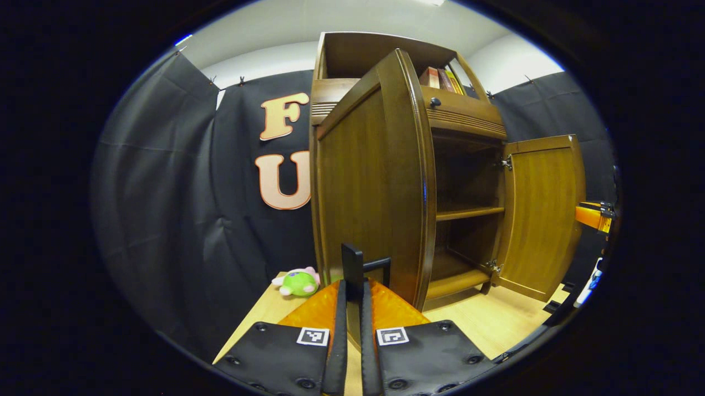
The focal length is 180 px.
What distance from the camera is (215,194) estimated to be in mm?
755

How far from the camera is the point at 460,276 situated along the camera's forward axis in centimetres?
51.8

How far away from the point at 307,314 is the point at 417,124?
168 mm

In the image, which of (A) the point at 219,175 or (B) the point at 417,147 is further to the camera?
(A) the point at 219,175

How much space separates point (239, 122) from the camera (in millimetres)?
850

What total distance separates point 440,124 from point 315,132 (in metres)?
0.303

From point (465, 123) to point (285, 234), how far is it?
100.4cm

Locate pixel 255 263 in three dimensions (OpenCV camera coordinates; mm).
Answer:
(-582, 447, 889)

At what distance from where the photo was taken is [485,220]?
0.520 metres

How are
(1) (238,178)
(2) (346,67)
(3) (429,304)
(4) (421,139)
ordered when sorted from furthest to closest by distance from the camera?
(1) (238,178) → (2) (346,67) → (3) (429,304) → (4) (421,139)

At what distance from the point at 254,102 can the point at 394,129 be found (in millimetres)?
1156

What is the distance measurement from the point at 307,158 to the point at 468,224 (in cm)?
85.6

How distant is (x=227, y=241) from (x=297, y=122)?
0.848 m

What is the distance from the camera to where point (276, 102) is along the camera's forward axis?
0.863 m

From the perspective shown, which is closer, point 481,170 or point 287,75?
point 481,170

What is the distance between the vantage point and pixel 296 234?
3.090 feet

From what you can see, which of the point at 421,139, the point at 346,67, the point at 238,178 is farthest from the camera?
the point at 238,178

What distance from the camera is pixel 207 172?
0.709 meters

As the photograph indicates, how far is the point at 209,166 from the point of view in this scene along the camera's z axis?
2.378 ft

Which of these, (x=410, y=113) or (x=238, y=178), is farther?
(x=238, y=178)

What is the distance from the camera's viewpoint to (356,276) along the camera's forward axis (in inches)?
4.73

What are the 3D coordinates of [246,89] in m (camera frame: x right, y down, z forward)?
(-0.736, -0.861, 0.840)

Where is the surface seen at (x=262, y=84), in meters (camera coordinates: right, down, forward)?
(-0.624, -0.904, 0.875)
